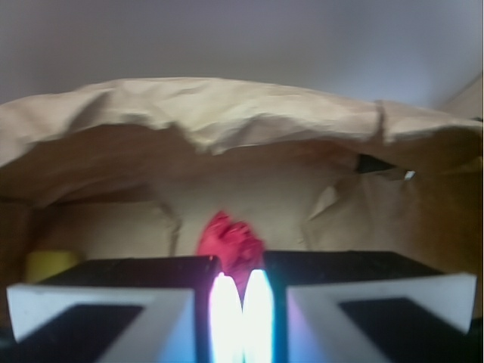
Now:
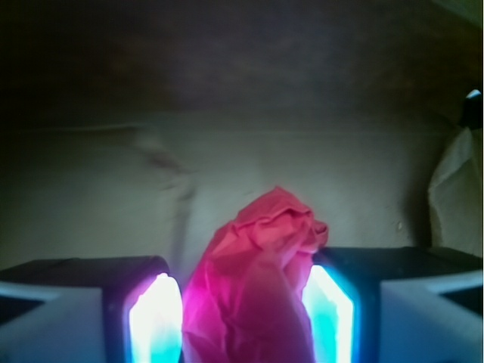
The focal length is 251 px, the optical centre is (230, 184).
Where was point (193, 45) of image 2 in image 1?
[170, 159]
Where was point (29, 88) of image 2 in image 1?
[95, 183]
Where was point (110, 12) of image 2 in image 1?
[128, 158]
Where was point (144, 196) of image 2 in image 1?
[156, 230]
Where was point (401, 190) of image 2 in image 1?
[305, 217]
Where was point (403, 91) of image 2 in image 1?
[305, 156]
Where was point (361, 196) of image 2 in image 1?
[276, 223]
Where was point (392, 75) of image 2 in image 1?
[291, 151]
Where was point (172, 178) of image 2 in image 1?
[169, 220]
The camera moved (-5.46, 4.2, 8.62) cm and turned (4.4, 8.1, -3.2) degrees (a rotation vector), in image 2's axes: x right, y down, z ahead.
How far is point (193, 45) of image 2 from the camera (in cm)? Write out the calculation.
In image 1: (170, 159)
Lens distortion: small
Corrected for the turn = (170, 159) rotated by (-4.4, -8.1, 3.2) degrees = (132, 173)
Disparity in y = 173 - 45 = 128 px
Pixels from centre = 173 - 184 = -11 px
Depth = (focal length * move down - pixels from centre * move ahead) / disparity = (251 * 4.2 - (-11) * 8.62) / 128 = (1054.2 - (-94.82)) / 128 = 1149.02 / 128 = 9.0 cm
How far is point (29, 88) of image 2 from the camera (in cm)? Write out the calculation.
In image 1: (95, 183)
Lens distortion: too large to triangulate
Estimated depth ≈ 8.5 cm
